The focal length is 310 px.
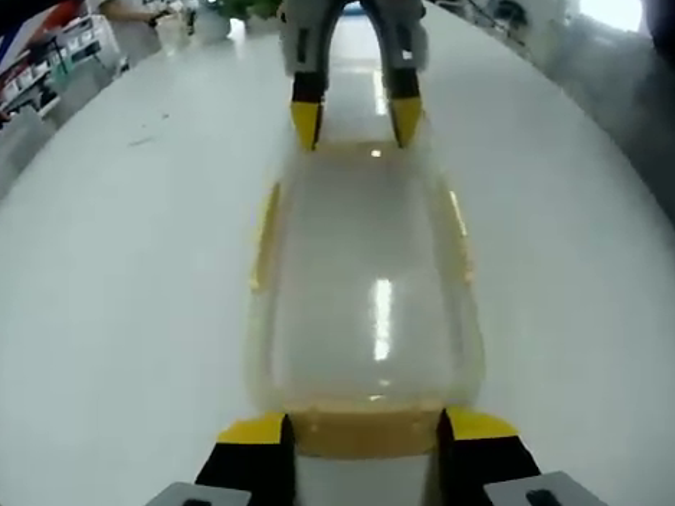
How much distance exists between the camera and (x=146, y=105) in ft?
1.33

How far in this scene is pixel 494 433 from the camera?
7.5 centimetres

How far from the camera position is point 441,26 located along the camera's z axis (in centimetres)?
59.0

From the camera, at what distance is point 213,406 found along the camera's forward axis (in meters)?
0.12

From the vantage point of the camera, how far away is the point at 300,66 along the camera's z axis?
18.4 centimetres

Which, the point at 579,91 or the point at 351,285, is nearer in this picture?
the point at 351,285

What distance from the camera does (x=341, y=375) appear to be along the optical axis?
12.8 cm

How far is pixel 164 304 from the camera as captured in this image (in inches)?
6.39

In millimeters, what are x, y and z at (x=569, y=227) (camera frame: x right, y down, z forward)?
(163, -21, 171)

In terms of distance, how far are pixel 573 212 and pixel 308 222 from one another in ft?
0.64

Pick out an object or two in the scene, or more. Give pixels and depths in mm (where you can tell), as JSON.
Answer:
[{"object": "yellow latch", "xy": [367, 430], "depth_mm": 104}, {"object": "white table", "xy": [110, 301], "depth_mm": 168}, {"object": "clear plastic food container", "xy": [369, 293]}]

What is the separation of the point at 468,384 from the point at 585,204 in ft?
0.60

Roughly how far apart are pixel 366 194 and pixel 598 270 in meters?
0.17

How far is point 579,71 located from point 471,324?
50.5 cm

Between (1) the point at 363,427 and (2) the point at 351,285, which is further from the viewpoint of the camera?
(2) the point at 351,285

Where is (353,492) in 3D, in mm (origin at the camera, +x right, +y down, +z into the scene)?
(4, 99, 98)

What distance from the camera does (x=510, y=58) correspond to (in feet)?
1.40

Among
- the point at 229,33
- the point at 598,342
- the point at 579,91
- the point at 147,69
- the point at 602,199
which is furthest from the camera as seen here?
the point at 229,33
